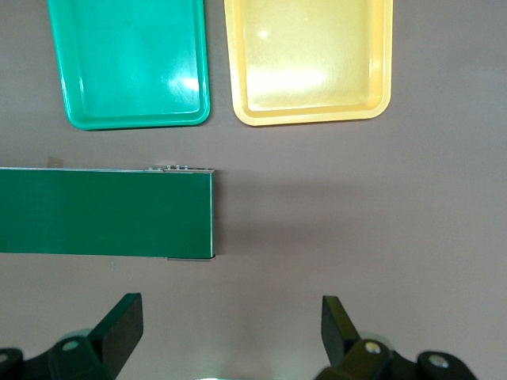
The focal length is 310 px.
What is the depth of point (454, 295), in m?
0.609
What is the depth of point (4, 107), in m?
0.552
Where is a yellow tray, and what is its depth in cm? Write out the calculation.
Location: (310, 59)
Edge pixels: (230, 62), (390, 62)
Apparent span = 390 − 230 = 160 px
Actual span ≈ 26.6 cm
Depth = focal length × actual span / apparent span = 310 × 26.6 / 160 = 51.5 cm
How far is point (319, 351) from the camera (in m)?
0.641
